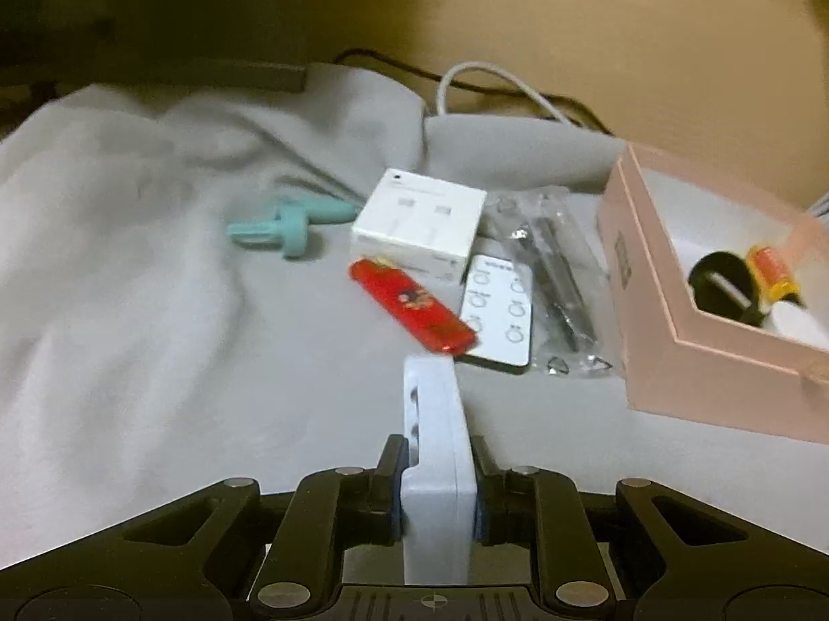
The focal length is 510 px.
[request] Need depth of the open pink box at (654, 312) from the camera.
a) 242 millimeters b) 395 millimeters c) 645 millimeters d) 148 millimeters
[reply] a
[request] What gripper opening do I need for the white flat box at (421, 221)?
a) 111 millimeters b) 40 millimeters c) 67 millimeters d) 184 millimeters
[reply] c
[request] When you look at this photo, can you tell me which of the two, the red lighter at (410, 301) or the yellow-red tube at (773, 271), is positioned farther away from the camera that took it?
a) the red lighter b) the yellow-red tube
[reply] b
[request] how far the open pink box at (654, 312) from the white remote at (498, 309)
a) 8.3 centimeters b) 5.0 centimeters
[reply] a
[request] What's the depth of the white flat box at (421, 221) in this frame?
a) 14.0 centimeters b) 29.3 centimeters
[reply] b
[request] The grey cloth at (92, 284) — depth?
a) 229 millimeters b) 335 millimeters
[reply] a
